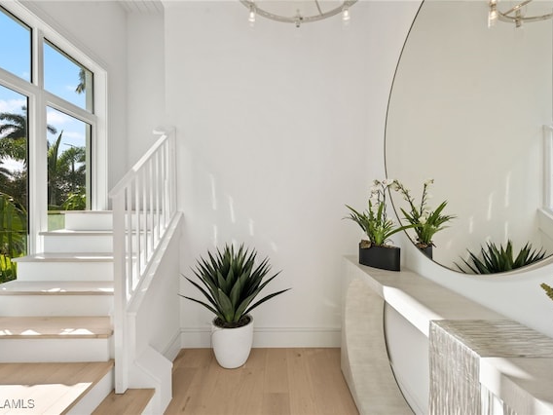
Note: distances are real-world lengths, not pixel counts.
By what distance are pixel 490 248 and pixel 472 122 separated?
462 millimetres

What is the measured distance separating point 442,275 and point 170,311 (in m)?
1.92

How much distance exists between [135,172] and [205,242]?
2.86 feet

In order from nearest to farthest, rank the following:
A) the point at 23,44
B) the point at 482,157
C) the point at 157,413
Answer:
the point at 482,157 → the point at 157,413 → the point at 23,44

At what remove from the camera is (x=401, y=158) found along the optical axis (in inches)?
62.8

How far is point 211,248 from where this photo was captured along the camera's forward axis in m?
2.40

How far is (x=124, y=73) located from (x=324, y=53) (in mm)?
2501

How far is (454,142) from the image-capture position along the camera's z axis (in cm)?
111

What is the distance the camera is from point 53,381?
1.43m

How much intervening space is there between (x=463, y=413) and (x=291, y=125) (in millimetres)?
2119

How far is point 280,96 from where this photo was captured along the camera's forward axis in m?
2.39

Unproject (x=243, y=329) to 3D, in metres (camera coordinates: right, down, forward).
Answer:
(-0.24, 0.89, 2.02)

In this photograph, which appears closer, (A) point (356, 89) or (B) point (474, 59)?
(B) point (474, 59)

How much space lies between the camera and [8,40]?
2228 mm

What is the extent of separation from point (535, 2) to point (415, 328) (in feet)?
4.78

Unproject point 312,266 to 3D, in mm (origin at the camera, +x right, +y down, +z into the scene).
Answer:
(311, 511, 2402)

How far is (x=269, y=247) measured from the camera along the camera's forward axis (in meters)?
2.40

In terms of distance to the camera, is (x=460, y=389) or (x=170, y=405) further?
(x=170, y=405)

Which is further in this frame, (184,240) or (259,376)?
(184,240)

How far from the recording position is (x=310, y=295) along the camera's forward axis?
2400mm

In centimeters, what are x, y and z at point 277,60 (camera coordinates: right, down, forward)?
(1, -127, 239)

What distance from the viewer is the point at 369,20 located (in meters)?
2.32

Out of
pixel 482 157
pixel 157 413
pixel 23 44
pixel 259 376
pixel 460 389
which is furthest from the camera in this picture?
pixel 23 44
